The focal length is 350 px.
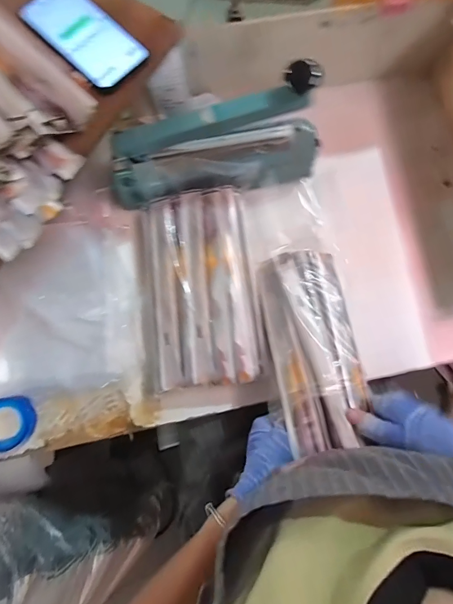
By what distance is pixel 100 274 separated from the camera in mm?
524

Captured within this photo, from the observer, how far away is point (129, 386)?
1.732 feet

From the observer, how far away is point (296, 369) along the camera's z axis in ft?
1.420

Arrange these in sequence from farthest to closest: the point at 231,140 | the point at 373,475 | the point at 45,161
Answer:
1. the point at 231,140
2. the point at 45,161
3. the point at 373,475

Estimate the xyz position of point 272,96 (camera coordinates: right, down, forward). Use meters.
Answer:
(0.056, -0.248, 0.401)

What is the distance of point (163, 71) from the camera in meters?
0.462

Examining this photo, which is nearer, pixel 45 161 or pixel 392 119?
pixel 45 161

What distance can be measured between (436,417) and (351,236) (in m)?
0.268

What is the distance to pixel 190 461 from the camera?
0.543m

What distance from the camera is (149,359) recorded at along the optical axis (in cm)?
53.0

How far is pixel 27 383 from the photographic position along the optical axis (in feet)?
1.722

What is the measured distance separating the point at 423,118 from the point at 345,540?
2.112 feet

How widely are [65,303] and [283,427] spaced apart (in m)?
0.342

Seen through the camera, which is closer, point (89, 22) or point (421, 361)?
point (89, 22)

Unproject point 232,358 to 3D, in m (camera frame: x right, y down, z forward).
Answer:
(0.009, 0.074, 0.477)

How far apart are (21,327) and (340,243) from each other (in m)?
0.480

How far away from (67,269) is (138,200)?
0.145m

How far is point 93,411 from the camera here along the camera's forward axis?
1.733ft

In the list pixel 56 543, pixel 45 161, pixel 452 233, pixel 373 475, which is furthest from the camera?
pixel 56 543

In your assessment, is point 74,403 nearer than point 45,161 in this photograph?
No

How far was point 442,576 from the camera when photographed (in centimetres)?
19.7

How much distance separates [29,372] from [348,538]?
0.464 meters

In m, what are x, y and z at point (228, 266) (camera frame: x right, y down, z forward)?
(0.004, -0.051, 0.486)
